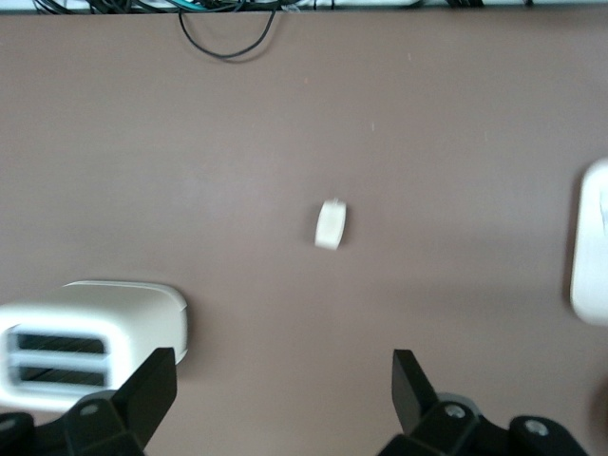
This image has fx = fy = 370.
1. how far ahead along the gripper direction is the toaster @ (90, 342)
roughly 289 millimetres
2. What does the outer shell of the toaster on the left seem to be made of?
It looks like smooth plastic.
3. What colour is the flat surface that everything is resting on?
It's a muted brownish-grey.
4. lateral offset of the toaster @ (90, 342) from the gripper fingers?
263 millimetres left
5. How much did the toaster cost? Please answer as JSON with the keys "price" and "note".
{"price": null, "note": "I can't tell what the toaster cost from a photo."}
